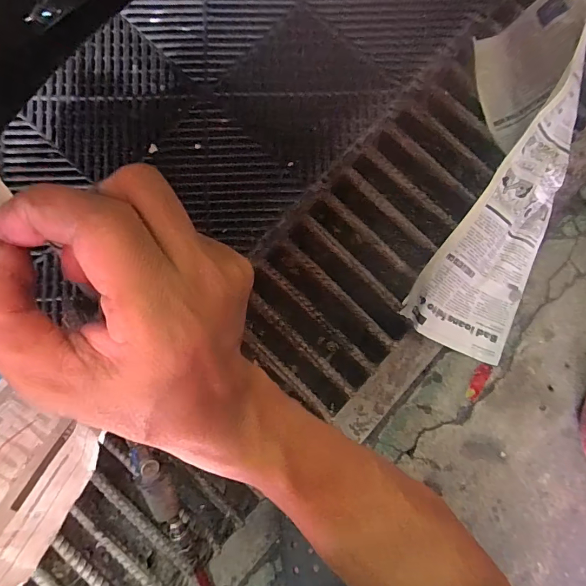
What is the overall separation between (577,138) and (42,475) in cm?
75.1

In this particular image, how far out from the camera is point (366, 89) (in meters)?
0.57

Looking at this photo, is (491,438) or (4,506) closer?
(4,506)

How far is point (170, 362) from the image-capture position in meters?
0.14

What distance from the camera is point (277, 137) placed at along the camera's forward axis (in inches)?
21.91

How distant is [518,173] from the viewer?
49.8 centimetres

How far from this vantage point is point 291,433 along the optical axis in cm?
22.1

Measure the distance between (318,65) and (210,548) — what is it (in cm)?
69.1

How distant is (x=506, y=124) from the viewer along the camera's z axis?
0.57 meters

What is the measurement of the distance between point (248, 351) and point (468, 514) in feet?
1.17

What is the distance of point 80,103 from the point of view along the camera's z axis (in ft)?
1.85

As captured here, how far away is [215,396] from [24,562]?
0.336 feet

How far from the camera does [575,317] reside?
528 millimetres

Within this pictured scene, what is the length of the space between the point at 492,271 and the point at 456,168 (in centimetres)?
16.2

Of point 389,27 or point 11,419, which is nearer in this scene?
point 11,419

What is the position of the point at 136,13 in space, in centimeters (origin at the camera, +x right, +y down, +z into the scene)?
(-22.7, -40.6, 57.7)

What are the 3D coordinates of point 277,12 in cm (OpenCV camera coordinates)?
(-2.2, -41.5, 57.6)

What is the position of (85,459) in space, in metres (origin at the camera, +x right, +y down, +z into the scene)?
(-0.107, 0.086, 0.210)

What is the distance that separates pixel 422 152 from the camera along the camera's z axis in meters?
0.58

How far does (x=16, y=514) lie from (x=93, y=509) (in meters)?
0.44

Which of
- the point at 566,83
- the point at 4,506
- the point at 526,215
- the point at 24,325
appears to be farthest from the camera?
the point at 526,215

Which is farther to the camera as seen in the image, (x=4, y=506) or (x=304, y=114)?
(x=304, y=114)

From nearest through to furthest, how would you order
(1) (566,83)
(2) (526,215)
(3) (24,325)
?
1. (3) (24,325)
2. (1) (566,83)
3. (2) (526,215)
